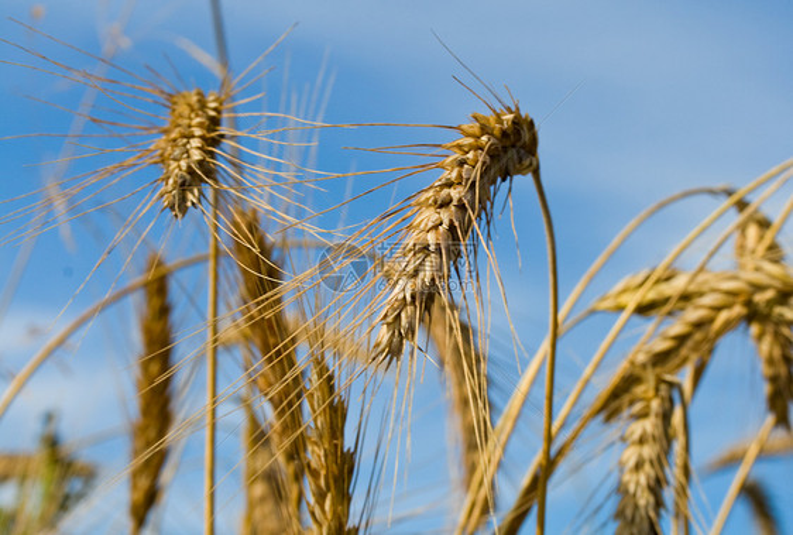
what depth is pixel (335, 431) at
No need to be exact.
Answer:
Approximately 34 cm.
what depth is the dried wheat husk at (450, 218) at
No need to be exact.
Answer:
Approximately 31 cm.
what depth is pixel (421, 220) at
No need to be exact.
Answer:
Approximately 31 cm.
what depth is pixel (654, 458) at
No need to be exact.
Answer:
Approximately 44 cm.
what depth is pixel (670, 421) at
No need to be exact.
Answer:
Approximately 45 cm.
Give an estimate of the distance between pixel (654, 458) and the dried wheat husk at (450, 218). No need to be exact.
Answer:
Approximately 18 cm.
